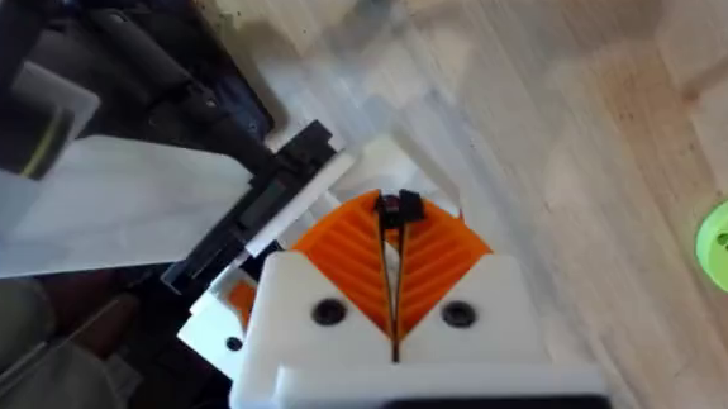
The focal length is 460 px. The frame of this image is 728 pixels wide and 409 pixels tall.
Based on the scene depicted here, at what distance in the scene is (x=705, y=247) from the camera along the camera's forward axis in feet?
1.161

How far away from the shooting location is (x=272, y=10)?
0.377 metres

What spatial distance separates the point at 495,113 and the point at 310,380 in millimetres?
308

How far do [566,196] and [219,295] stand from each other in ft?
0.919

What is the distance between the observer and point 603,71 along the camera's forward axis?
0.339 m

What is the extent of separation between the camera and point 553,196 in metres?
0.379

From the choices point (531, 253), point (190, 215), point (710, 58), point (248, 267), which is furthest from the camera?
point (531, 253)

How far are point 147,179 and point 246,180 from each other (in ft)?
0.137

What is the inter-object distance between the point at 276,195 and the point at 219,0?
10.03 inches

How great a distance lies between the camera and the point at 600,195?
0.371 metres

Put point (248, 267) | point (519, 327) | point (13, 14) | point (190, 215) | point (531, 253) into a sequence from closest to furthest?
point (13, 14) < point (519, 327) < point (190, 215) < point (248, 267) < point (531, 253)

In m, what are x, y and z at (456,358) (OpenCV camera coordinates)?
(0.023, 0.039, 0.116)

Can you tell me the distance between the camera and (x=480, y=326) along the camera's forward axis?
126mm

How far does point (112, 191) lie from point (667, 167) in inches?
14.81

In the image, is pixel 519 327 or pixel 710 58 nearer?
pixel 519 327

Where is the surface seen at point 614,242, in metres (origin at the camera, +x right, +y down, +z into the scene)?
(0.211, 0.032, 0.382)

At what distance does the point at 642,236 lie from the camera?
14.77 inches

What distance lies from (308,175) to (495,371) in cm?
12.6

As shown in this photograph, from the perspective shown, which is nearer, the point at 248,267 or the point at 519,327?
the point at 519,327

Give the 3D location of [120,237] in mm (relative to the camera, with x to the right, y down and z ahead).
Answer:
(-94, 13, 183)

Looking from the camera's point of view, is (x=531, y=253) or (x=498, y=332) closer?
(x=498, y=332)

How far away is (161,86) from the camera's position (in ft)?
0.704

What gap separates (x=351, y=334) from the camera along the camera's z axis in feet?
0.411
